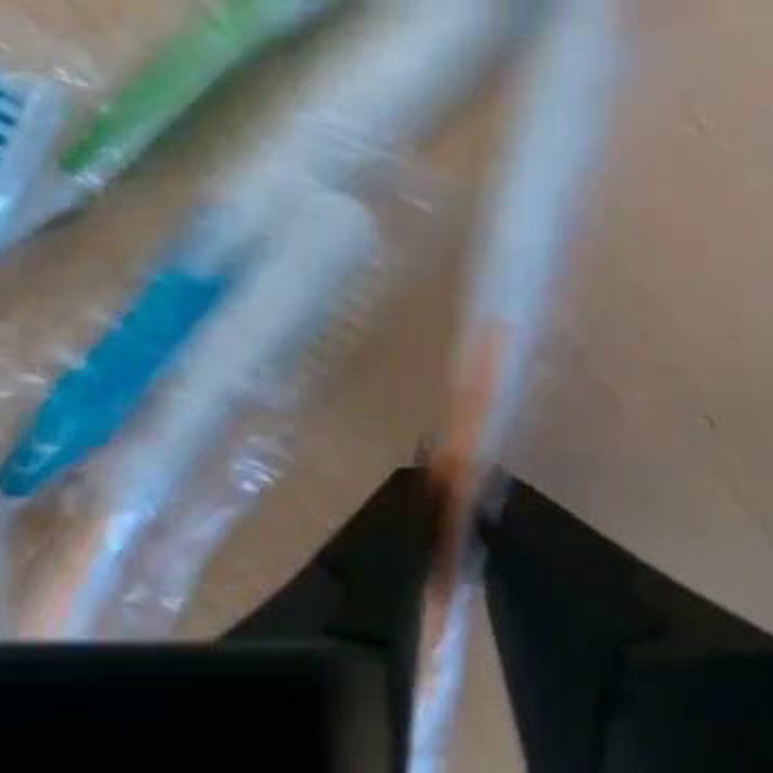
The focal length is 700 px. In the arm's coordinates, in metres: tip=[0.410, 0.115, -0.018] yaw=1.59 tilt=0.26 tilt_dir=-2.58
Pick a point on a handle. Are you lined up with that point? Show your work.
Handle: pixel (460, 439)
Spot straight below the gripper: (461, 501)
Gap right in the image: about -0.001 m
Gap up in the image: about 0.013 m
Image right, in the arm's axes = (cos(yaw), sin(yaw)) = (cos(1.59), sin(1.59)) = (-0.019, 1.000)
Image up, in the arm's axes = (-sin(yaw), cos(yaw)) = (-1.000, -0.019)
Move = gap right * image right + gap up * image up = -0.001 * (-0.019, 1.000) + 0.013 * (-1.000, -0.019) = (-0.013, -0.001) m
Target = tip + move = (0.410, 0.115) + (-0.013, -0.001) = (0.397, 0.114) m
Length of the move = sqrt((-0.013)^2 + (-0.001)^2) = 0.013 m
Lined up (within 0.02 m)? 0.013 < 0.02, so yes
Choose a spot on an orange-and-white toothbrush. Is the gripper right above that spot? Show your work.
Orange-and-white toothbrush: pixel (509, 280)
Spot straight below the gripper: (461, 501)
Gap right in the image: about 0.006 m
Gap up in the image: about 0.034 m
Image right, in the arm's axes = (cos(yaw), sin(yaw)) = (cos(1.59), sin(1.59)) = (-0.019, 1.000)
Image up, in the arm's axes = (-sin(yaw), cos(yaw)) = (-1.000, -0.019)
Move = gap right * image right + gap up * image up = 0.006 * (-0.019, 1.000) + 0.034 * (-1.000, -0.019) = (-0.034, 0.005) m
Target = tip + move = (0.410, 0.115) + (-0.034, 0.005) = (0.376, 0.120) m
Length of the move = sqrt((-0.034)^2 + 0.005^2) = 0.034 m
Lined up (within 0.02 m)? 0.034 >= 0.02, so no
